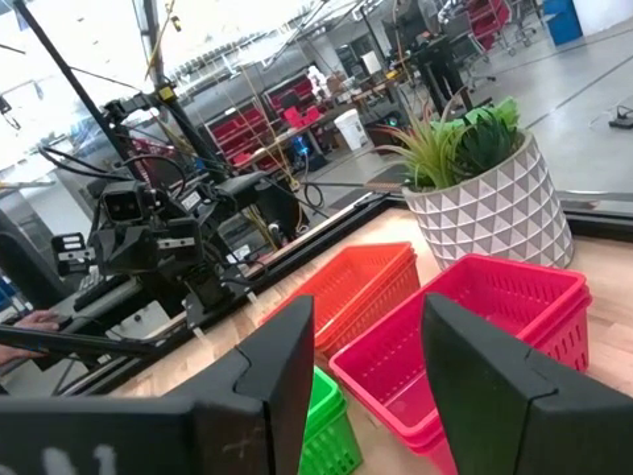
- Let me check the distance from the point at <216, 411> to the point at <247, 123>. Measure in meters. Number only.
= 4.0
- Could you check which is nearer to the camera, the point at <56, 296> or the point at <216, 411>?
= point at <216, 411>
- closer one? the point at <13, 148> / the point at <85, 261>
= point at <85, 261>
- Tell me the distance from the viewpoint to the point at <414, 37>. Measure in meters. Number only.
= 3.7
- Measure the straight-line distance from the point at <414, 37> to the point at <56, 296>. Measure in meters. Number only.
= 3.4
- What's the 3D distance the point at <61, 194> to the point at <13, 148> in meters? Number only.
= 0.5
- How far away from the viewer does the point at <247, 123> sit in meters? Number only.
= 3.9
